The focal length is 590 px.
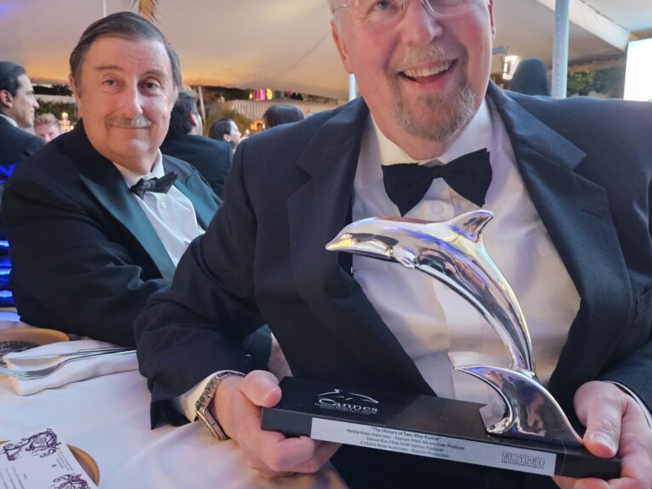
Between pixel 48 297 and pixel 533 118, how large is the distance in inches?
48.0

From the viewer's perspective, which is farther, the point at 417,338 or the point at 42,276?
the point at 42,276

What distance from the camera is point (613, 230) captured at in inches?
38.4

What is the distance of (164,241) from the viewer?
1.87 metres

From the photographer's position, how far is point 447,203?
1.08 m

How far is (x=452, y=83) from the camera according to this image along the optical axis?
1053mm

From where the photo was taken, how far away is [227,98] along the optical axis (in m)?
15.4

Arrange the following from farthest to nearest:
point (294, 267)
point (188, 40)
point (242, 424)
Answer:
point (188, 40) > point (294, 267) > point (242, 424)

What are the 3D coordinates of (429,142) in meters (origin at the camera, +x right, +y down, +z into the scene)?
(0.20, -0.19, 1.11)

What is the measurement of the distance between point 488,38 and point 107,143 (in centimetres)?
121

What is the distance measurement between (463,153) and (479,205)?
15cm

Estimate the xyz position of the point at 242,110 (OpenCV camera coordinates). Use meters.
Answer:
(-2.26, -3.61, 16.03)

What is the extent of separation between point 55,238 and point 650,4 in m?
9.81

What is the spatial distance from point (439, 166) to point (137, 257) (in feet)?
3.22

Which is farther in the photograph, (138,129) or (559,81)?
(559,81)

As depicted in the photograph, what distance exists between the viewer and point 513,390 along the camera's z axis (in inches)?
27.4

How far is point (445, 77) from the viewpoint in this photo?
1.05 m

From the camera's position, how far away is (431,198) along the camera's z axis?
3.58ft

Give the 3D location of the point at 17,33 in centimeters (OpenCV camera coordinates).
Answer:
(-522, -357, 1016)

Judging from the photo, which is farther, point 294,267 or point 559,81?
point 559,81

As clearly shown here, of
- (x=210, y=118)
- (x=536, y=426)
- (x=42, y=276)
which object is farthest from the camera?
(x=210, y=118)

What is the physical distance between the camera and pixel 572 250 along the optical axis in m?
0.94

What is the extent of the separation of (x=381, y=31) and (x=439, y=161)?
0.26 m
